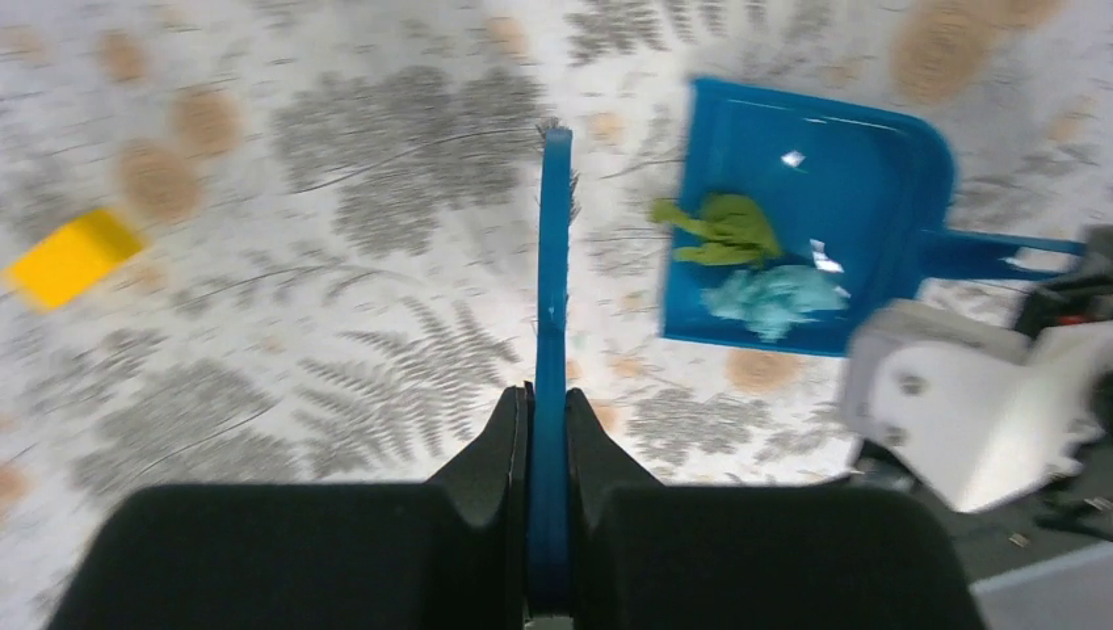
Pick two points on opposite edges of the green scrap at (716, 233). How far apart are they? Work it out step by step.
Real size ≈ 3.4 cm
Edges: (716, 194), (716, 264)
Size in the image = 264 − 194 = 70 px
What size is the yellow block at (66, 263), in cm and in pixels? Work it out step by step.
Real size ≈ 5.5 cm
Edges: (23, 294), (122, 224)
Size in the image = √((122 − 23)² + (294 − 224)²) = 121 px
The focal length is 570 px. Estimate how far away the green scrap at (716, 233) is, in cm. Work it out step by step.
Depth = focal length × real size ÷ size in the image = 570 × 3.4 ÷ 70 = 27.7 cm
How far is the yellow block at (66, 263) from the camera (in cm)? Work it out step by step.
Depth = focal length × real size ÷ size in the image = 570 × 5.5 ÷ 121 = 25.9 cm
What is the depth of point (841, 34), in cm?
24.7
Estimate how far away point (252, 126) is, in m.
0.256
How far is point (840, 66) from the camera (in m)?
0.253
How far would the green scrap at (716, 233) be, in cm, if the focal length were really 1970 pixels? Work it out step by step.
Depth = focal length × real size ÷ size in the image = 1970 × 3.4 ÷ 70 = 95.7 cm
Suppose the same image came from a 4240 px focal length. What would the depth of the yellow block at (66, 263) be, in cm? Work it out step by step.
Depth = focal length × real size ÷ size in the image = 4240 × 5.5 ÷ 121 = 192.7 cm
